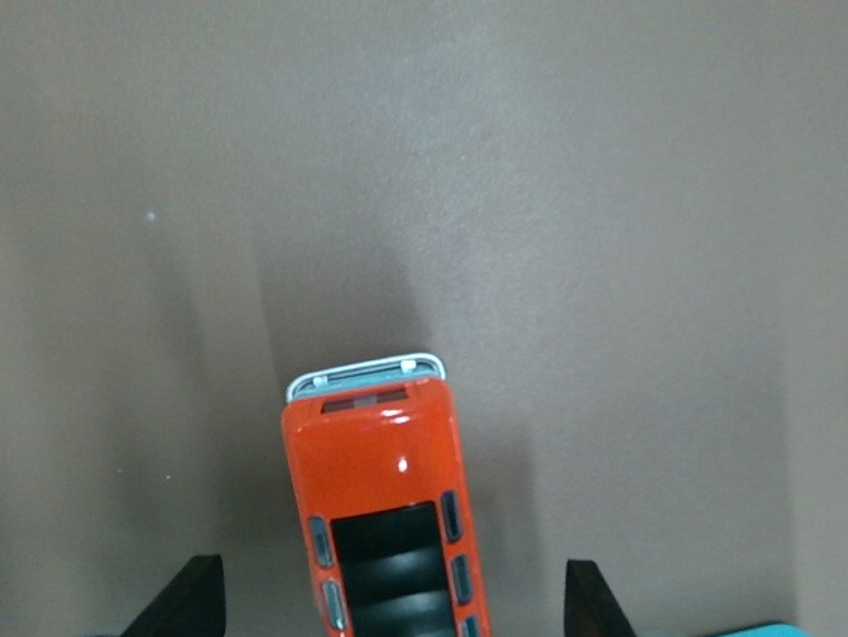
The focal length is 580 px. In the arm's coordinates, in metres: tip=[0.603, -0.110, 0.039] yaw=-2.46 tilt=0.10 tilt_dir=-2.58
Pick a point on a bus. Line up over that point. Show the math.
Bus: at (390, 549)
Where the gripper would land: (400, 574)
Offset right in the image ~ -0.004 m
Offset up in the image ~ 0.015 m
Image right, in the arm's axes = (cos(yaw), sin(yaw)) = (cos(-2.46), sin(-2.46)) = (-0.777, -0.630)
Image up, in the arm's axes = (-sin(yaw), cos(yaw)) = (0.630, -0.777)
Move = offset right * image right + offset up * image up = -0.004 * (-0.777, -0.630) + 0.015 * (0.630, -0.777) = (0.013, -0.009) m
Target = tip + move = (0.603, -0.110) + (0.013, -0.009) = (0.616, -0.119) m
Length of the move = sqrt(0.013**2 + (-0.009)**2) = 0.016 m
Lined up already (within 0.02 m)? 0.016 < 0.02, so yes
